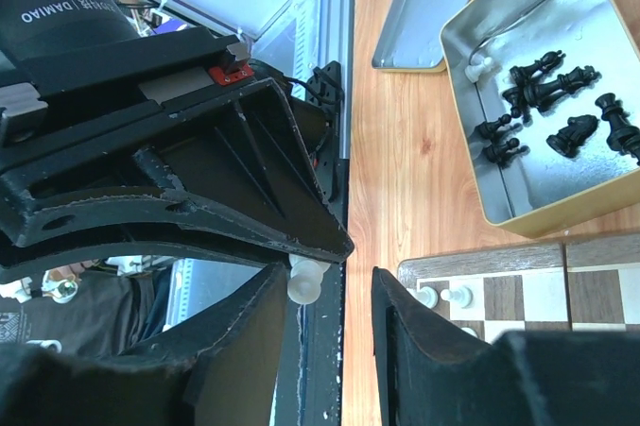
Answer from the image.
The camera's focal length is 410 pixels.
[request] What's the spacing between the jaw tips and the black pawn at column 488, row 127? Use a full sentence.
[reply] The Euclidean distance from the gripper fingertips to the black pawn at column 488, row 127 is 0.240 metres.
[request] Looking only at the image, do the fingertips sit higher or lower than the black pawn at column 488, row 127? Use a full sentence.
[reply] The fingertips are lower in the image.
